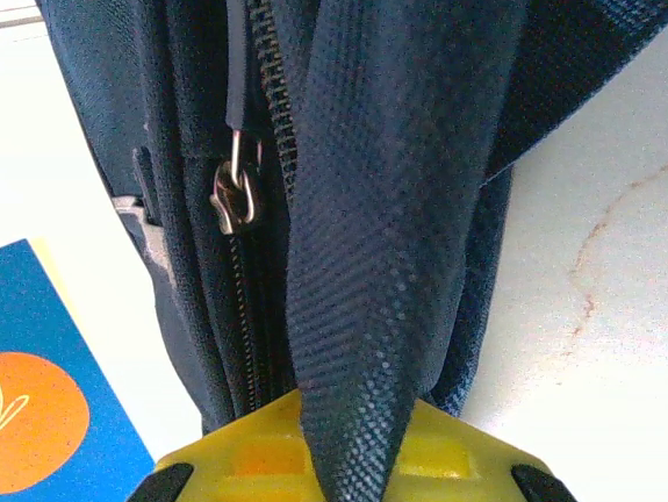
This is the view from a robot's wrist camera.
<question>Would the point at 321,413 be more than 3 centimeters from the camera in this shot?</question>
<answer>yes</answer>
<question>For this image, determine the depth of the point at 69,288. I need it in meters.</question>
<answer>0.573 meters</answer>
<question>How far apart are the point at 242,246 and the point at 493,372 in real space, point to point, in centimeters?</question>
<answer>9.6 centimeters</answer>
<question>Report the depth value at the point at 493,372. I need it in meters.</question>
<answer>0.150 meters</answer>
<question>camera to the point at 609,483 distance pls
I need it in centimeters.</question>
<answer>12.9 centimeters</answer>
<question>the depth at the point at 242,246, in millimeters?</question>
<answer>106 millimeters</answer>
